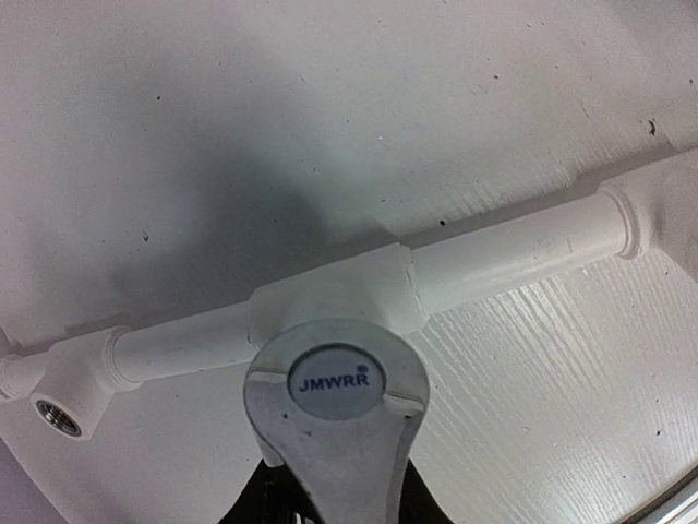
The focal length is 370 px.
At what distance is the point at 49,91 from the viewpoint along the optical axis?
0.558 ft

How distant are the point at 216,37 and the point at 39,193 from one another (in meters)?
0.152

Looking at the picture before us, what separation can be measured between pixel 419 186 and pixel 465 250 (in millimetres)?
36

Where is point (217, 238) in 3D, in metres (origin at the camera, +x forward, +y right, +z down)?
(0.166, -0.057, -0.008)

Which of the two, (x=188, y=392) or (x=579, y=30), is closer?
(x=579, y=30)

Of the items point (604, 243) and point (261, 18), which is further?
point (261, 18)

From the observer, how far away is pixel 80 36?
16.1 cm

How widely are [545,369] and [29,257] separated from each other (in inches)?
12.40

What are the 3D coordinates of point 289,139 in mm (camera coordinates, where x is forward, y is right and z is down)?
(153, -22, -50)

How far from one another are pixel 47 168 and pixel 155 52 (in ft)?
0.340

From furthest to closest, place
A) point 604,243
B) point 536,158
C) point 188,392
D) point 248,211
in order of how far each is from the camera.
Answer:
point 188,392
point 248,211
point 536,158
point 604,243

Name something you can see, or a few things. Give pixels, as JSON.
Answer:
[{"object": "silvery water faucet", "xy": [338, 382]}]

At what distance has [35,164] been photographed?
18.0 cm

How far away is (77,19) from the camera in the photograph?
160 millimetres

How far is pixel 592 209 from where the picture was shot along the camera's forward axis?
4.51 inches

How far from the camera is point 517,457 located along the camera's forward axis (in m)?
0.160

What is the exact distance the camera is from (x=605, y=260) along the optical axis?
138mm

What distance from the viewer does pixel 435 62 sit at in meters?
0.138
